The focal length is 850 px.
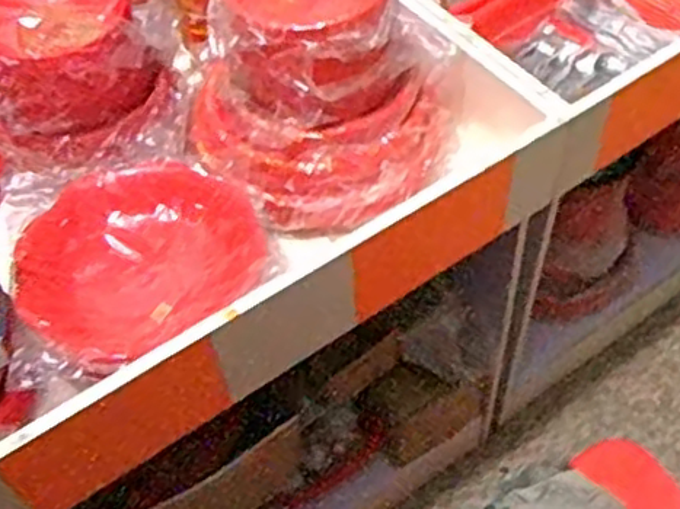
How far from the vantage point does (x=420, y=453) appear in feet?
4.790

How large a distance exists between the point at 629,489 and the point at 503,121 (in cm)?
48.8

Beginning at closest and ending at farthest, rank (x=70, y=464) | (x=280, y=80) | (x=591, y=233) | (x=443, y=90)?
(x=70, y=464) < (x=280, y=80) < (x=443, y=90) < (x=591, y=233)

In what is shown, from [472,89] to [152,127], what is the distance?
1.300 feet

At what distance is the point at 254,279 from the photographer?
0.865 metres

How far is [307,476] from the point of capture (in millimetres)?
1369

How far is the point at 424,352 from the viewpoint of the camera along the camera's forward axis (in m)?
1.326

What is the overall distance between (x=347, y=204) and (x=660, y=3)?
57.7cm

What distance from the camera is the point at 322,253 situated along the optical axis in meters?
0.871

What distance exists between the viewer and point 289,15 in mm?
882

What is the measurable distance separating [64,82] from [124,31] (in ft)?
0.290

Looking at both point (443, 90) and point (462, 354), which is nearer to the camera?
point (443, 90)

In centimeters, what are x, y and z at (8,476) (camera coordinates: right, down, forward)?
(-30.2, 20.2, 77.2)

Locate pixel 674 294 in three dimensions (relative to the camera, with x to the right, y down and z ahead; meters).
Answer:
(0.694, 0.083, 1.768)

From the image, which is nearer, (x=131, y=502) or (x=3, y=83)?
(x=3, y=83)

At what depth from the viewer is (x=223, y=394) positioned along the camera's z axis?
90.3cm

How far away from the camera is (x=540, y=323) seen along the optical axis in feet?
5.137

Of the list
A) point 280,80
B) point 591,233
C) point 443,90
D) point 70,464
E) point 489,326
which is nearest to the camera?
point 70,464

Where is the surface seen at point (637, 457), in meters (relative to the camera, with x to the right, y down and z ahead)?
(0.377, 0.258, 1.083)

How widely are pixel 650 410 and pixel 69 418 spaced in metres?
1.229

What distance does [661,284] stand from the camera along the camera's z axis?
1736 mm

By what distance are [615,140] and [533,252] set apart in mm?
200

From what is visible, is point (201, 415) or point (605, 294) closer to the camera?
point (201, 415)
